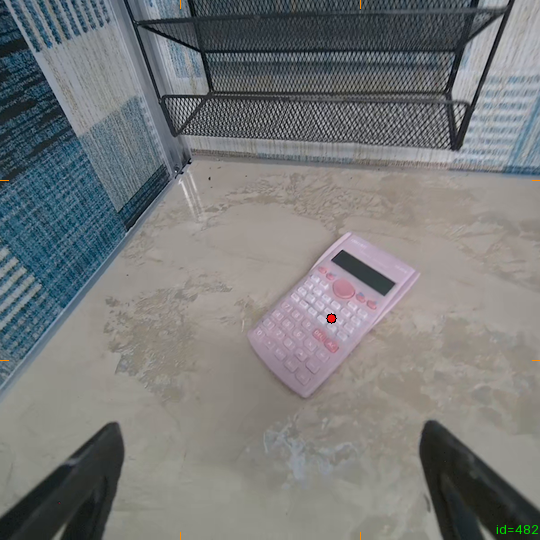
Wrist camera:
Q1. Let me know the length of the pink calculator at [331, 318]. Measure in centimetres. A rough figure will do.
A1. 15 cm

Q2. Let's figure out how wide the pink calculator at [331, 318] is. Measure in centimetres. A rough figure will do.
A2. 7 cm

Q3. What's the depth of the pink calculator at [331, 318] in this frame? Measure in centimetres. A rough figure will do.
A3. 26 cm

